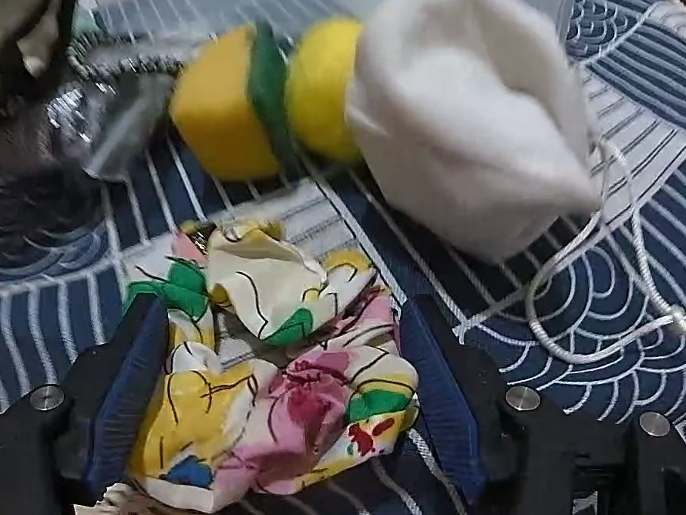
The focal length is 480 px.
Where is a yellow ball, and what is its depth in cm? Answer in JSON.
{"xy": [317, 73], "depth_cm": 12.2}
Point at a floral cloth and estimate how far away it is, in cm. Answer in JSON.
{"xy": [287, 383], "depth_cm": 9.0}
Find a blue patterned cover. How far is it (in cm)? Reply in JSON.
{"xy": [14, 271], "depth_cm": 13.8}
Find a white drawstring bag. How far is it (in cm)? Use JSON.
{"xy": [468, 119], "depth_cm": 8.5}
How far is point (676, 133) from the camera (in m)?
0.137
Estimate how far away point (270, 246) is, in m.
0.115
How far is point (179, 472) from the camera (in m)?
0.078
